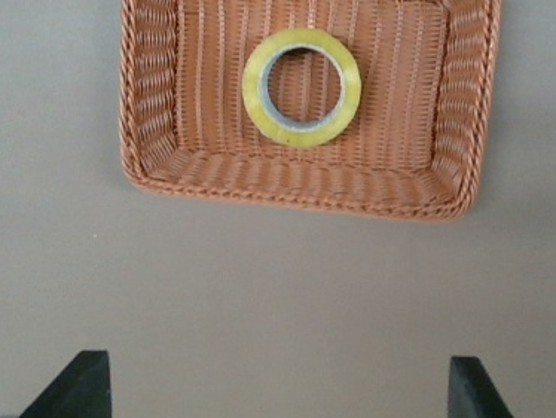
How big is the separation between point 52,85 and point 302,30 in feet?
0.903

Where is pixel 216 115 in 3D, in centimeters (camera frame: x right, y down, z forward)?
(-6.4, -9.9, 60.5)

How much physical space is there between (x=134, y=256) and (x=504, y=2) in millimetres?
473

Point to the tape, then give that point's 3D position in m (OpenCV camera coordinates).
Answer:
[301, 88], at (0.024, -0.124, 0.587)

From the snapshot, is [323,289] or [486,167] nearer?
[486,167]

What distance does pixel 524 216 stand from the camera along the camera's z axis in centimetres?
59.5

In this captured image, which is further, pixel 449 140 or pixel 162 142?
pixel 162 142

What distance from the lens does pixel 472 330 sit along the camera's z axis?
634mm

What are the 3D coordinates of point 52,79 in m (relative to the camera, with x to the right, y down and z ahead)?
(-0.236, -0.137, 0.613)

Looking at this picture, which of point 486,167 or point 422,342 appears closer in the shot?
point 486,167

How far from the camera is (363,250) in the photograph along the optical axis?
0.625 meters

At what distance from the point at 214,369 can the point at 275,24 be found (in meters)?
0.390

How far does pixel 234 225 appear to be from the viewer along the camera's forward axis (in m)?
0.633

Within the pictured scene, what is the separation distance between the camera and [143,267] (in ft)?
2.153

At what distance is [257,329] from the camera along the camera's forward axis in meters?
0.661

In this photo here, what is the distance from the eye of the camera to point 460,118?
0.537 metres

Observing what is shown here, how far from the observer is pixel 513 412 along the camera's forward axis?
0.652m

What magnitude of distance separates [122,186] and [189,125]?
0.101 m
